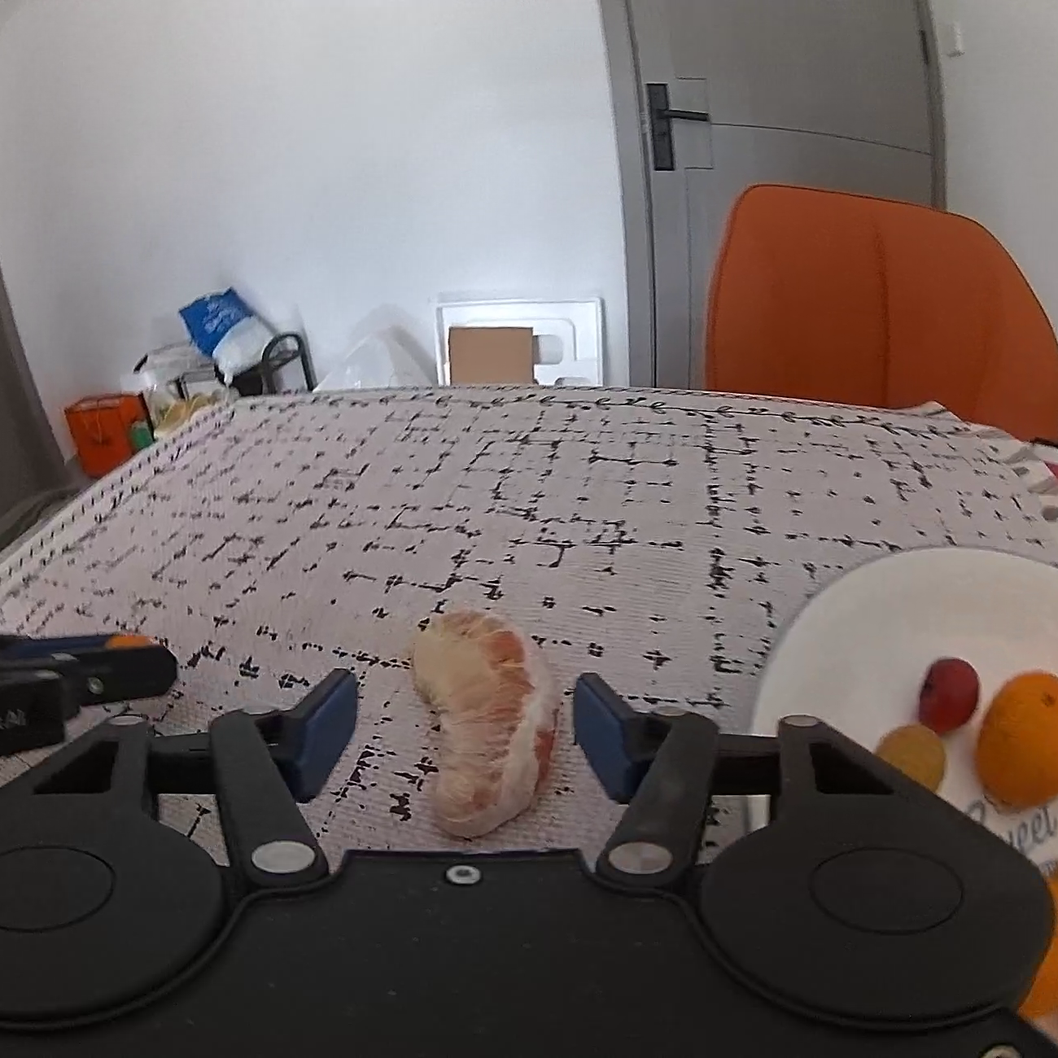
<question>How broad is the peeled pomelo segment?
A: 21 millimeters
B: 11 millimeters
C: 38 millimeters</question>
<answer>C</answer>
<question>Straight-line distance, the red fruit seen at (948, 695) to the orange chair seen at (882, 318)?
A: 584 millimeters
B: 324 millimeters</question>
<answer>A</answer>
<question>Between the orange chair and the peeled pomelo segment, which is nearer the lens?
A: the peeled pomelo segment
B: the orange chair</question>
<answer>A</answer>
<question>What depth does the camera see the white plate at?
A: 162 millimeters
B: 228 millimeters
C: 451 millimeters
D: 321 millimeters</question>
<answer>A</answer>
